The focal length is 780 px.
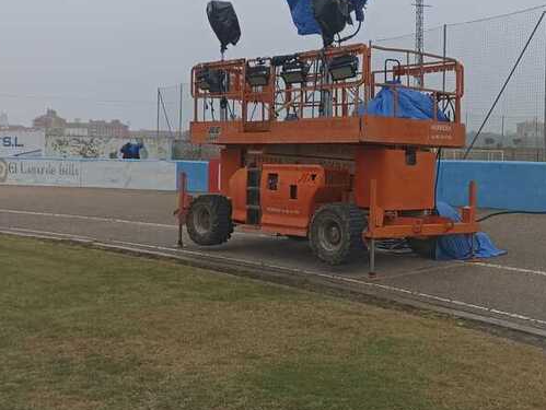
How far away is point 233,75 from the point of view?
12.6 m

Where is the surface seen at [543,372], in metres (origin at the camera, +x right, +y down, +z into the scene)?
(1.89, 1.17, 5.44)

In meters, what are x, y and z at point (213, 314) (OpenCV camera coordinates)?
(-0.53, 0.99, 7.30)

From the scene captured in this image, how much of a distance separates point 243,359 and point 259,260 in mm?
6087

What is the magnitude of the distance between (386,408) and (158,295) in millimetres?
4065

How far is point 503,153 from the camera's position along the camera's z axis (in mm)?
18700

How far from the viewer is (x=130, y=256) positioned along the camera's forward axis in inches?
459

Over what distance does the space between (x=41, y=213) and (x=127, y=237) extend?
5701 mm

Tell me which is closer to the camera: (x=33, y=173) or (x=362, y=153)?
(x=362, y=153)

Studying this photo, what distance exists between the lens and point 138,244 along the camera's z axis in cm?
1340

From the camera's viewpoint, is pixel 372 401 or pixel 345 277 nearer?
pixel 372 401

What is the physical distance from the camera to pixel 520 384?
5111 mm

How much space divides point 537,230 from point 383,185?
5021 mm

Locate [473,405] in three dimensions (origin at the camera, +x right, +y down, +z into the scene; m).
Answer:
(1.19, 1.19, 4.67)

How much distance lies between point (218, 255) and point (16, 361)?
6693mm

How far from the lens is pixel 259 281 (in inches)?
375

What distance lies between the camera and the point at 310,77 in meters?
11.3

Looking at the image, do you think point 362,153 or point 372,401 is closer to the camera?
point 372,401

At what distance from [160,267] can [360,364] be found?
17.3 ft

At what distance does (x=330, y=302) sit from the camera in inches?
321

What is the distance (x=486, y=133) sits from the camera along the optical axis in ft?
62.0

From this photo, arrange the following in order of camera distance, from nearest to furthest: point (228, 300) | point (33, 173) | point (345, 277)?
point (228, 300) → point (345, 277) → point (33, 173)

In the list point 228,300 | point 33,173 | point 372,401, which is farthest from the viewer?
point 33,173
